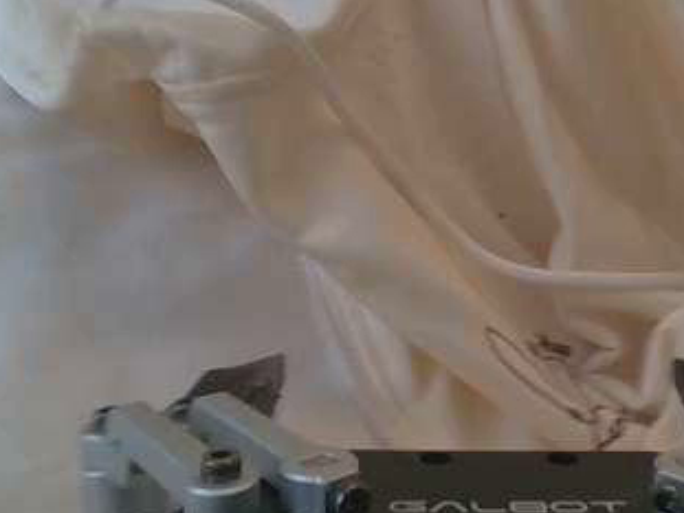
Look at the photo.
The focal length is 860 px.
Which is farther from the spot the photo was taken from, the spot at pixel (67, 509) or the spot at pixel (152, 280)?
Looks like the spot at pixel (152, 280).

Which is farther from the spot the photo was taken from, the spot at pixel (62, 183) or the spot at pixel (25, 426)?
Looks like the spot at pixel (62, 183).

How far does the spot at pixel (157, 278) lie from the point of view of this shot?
About 24.0 centimeters from the camera.

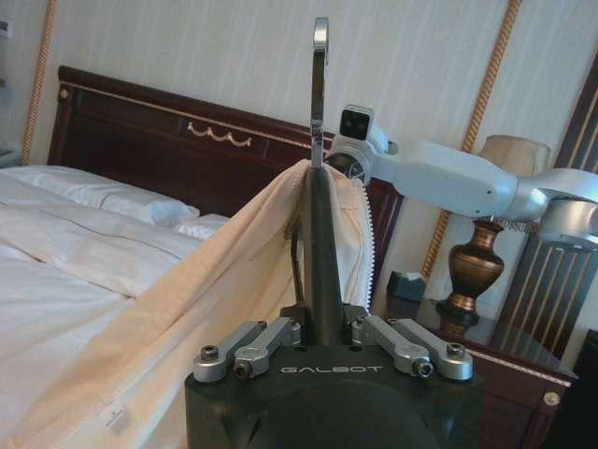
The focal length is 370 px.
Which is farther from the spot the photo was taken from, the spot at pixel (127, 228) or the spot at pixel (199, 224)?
Looks like the spot at pixel (199, 224).

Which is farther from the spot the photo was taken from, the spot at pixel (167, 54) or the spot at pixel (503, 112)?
Looks like the spot at pixel (167, 54).

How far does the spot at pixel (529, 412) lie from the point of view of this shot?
About 121.4 centimeters from the camera.

